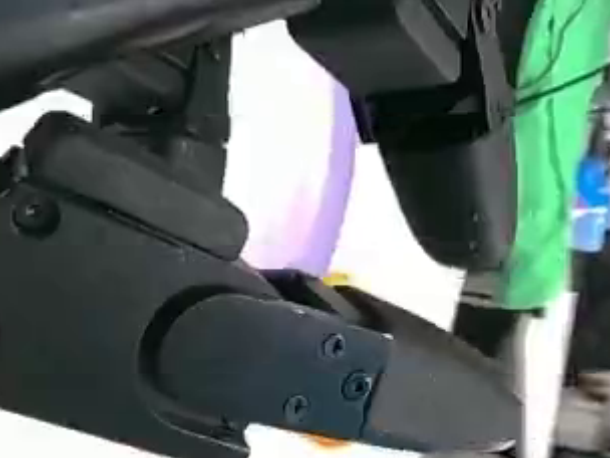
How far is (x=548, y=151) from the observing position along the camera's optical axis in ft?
2.610

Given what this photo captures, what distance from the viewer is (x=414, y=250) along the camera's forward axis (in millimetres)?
706

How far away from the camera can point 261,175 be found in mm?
414

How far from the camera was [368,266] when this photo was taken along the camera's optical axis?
0.594 metres

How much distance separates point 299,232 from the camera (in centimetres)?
45.0

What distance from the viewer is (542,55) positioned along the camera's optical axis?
0.706 metres

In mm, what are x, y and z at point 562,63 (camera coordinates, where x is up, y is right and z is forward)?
(171, 266, 787)

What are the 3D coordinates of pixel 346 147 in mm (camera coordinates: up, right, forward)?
(49, 25, 468)

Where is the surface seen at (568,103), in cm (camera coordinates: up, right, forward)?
(14.8, 31.0, 90.0)

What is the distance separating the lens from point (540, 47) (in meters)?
0.698

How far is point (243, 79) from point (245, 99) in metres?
0.010

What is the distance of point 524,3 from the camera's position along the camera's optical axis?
67.3 centimetres

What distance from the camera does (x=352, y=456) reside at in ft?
1.958
